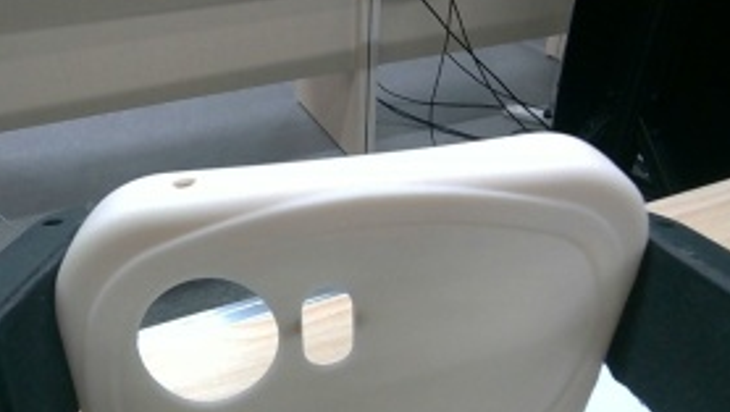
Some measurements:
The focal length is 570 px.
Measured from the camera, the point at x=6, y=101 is 133.3 centimeters away.
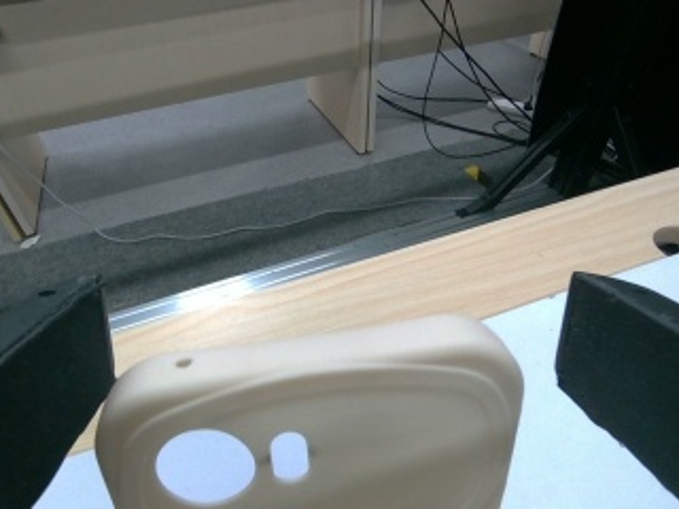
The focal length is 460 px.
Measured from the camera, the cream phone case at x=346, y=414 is 7.0 centimeters away.
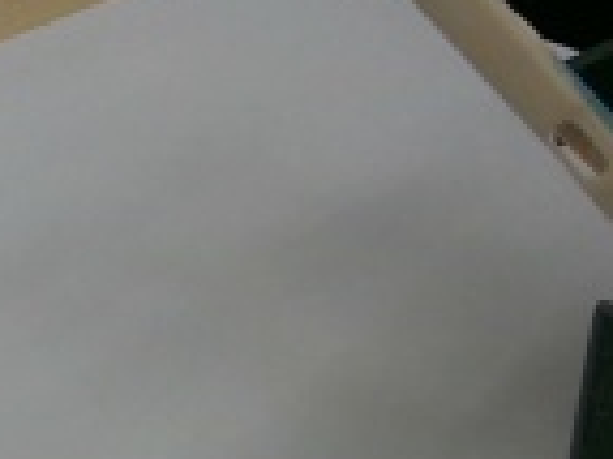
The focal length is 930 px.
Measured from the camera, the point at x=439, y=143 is 46.3 centimeters away.
